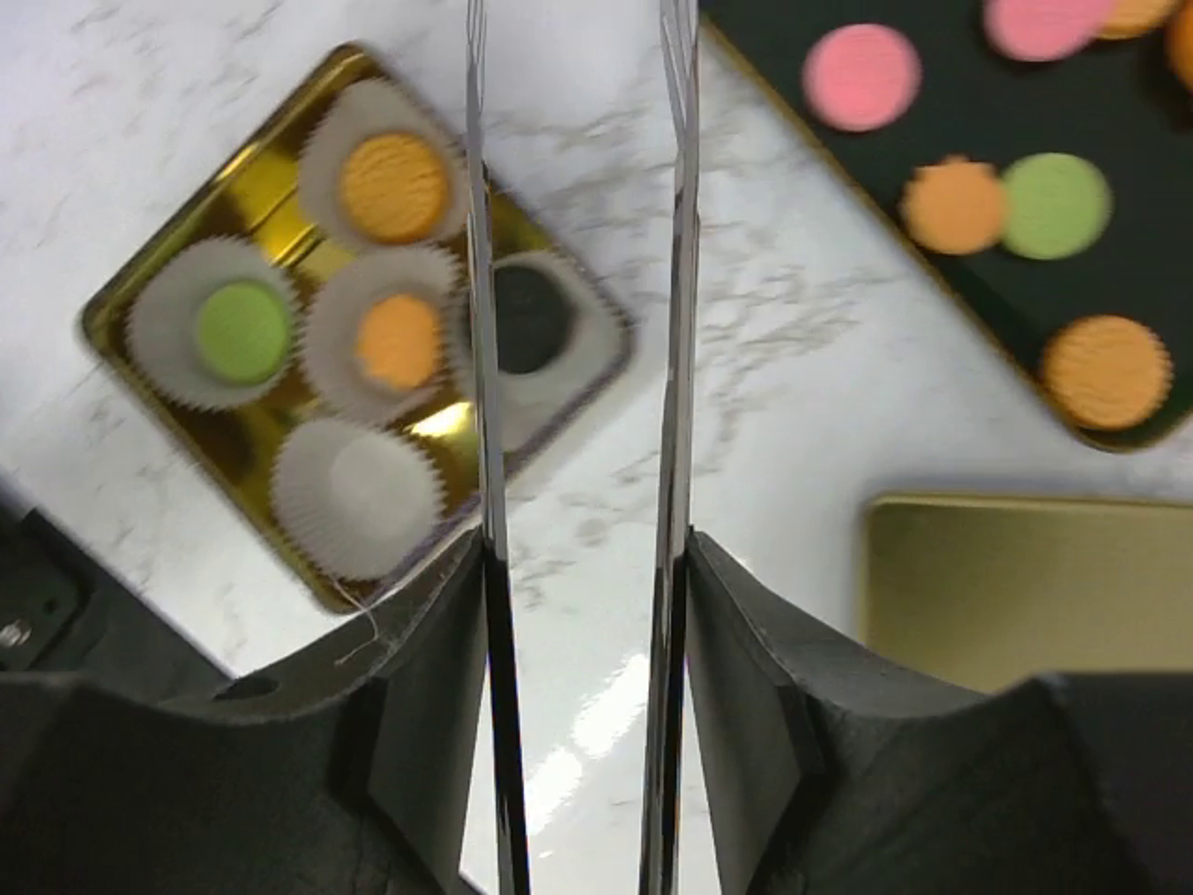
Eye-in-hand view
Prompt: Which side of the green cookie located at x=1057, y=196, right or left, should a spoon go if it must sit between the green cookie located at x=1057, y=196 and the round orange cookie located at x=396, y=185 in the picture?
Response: left

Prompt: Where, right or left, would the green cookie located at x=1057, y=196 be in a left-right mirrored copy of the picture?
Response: left

